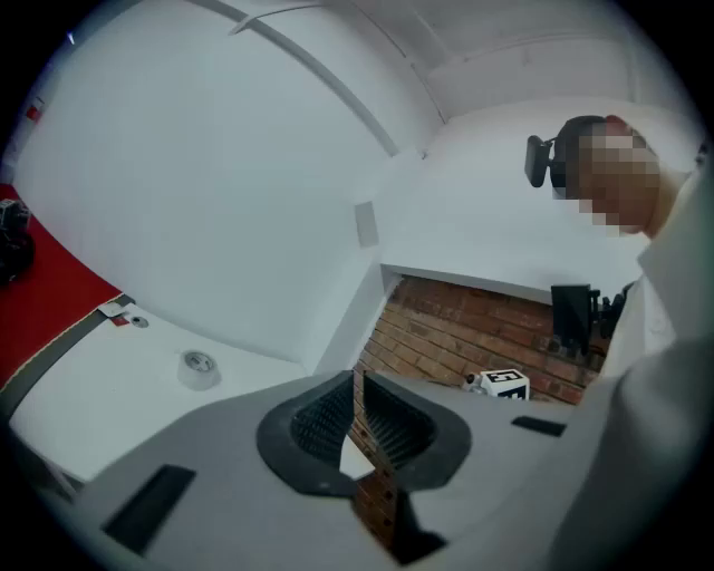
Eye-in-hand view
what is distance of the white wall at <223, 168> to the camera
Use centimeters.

51.4 centimeters.

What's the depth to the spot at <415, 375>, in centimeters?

64.2 centimeters.

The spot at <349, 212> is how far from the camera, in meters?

0.921 meters.

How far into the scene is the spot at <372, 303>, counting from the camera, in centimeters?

91.3 centimeters.

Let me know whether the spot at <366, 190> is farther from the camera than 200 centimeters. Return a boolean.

False

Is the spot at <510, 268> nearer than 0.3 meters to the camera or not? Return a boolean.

False

